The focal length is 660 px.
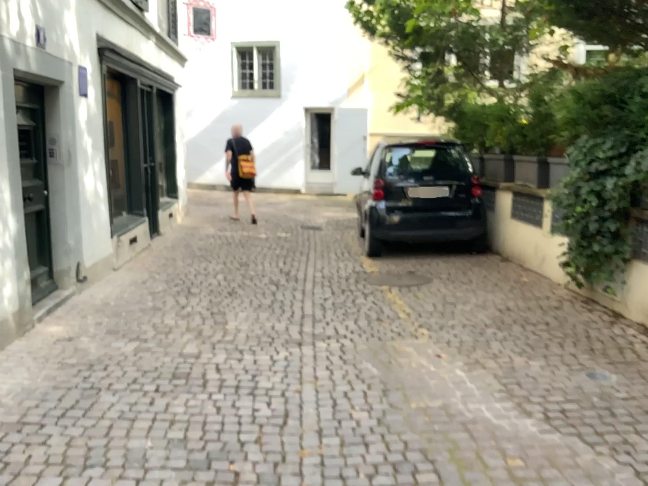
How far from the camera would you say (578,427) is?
3287 millimetres

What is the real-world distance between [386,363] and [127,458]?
1914 mm

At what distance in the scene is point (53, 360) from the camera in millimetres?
4245

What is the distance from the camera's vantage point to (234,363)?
14.2ft

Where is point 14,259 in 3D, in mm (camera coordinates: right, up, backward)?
(-2182, -119, -4658)

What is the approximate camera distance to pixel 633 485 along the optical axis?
2728 mm

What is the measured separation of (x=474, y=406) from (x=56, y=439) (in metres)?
2.16

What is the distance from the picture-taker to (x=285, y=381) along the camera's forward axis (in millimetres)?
4023

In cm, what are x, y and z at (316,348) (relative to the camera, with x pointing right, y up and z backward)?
(-6, -76, -470)

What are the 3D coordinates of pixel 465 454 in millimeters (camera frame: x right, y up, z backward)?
(660, -987, -3016)

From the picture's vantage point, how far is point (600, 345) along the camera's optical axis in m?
4.65

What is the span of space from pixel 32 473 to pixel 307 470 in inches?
46.2

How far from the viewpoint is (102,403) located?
11.7 feet

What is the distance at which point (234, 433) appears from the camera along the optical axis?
3263 millimetres

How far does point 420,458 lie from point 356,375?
3.83 feet

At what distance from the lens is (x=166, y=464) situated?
2920mm
